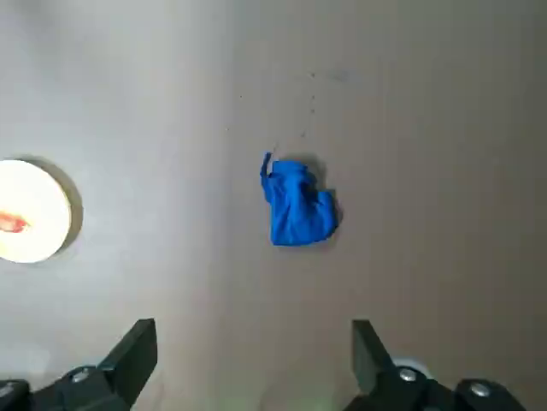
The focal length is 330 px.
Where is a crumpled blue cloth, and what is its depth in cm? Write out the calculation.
Pixel: (297, 204)
Edges: (293, 160), (308, 245)
Span in the image = √((308 - 293)² + (245 - 160)²) = 86 px
Real span ≈ 14.6 cm
Depth = focal length · real span / span in the image = 330 · 14.6 / 86 = 56.0 cm
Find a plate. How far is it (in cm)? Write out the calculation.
Pixel: (35, 215)
Edges: (35, 165), (35, 261)
Span in the image = 261 - 165 = 96 px
Real span ≈ 17.3 cm
Depth = focal length · real span / span in the image = 330 · 17.3 / 96 = 59.5 cm
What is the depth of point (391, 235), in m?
0.576
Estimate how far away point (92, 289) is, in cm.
61.9
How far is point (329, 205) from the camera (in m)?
0.554
